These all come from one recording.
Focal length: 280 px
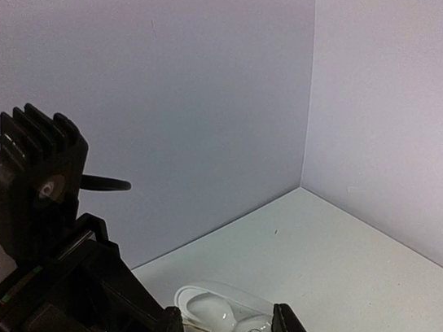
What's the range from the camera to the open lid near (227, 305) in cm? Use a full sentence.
Relative to the camera, the open lid near (227, 305) sits at a depth of 10.8 cm.
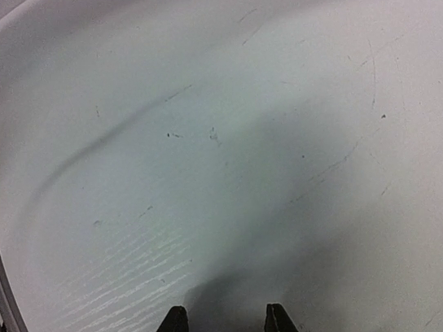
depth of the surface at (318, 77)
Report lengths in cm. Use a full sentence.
From where the picture was taken, the surface at (318, 77) is about 13.2 cm away.
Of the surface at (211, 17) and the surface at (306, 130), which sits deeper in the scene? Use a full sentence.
Of the surface at (211, 17) and the surface at (306, 130), the camera is farther from the surface at (211, 17).
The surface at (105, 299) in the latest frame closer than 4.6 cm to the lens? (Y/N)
N
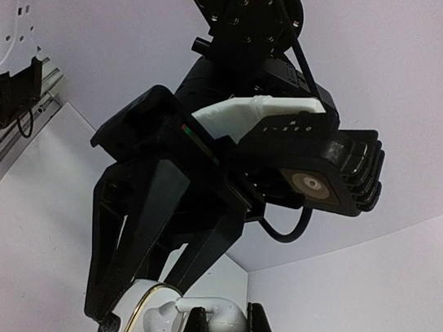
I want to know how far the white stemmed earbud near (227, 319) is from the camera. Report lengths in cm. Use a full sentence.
From the lens, the white stemmed earbud near (227, 319) is about 8.2 cm away.
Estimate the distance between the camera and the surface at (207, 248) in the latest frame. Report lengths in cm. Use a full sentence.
The estimated depth of the surface at (207, 248) in the latest frame from the camera is 13.4 cm.
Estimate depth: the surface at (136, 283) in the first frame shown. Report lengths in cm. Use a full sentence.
Measured from the camera, the surface at (136, 283) in the first frame shown is 13.1 cm away.
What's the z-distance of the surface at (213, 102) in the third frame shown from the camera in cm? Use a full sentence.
The surface at (213, 102) in the third frame shown appears at a camera distance of 17.7 cm.
